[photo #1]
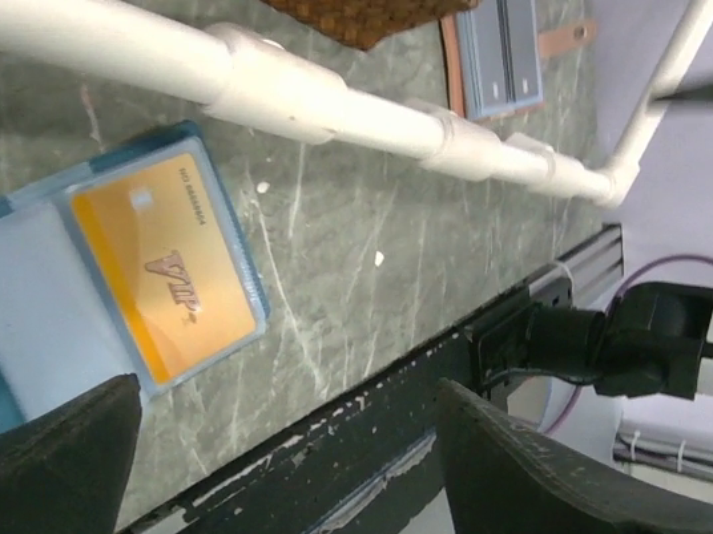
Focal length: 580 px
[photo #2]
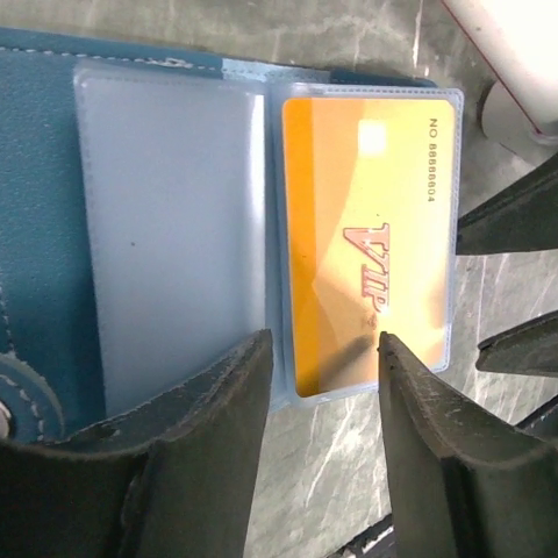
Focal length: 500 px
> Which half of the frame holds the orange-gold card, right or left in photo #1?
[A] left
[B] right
[A]
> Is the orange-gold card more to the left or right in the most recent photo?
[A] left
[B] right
[B]
